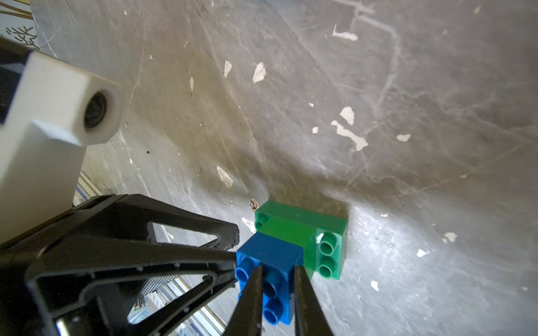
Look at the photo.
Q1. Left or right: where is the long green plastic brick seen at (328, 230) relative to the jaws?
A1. right

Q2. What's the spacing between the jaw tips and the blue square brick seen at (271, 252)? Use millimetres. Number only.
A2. 11

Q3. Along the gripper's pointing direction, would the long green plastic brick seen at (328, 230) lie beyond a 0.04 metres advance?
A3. Nope.

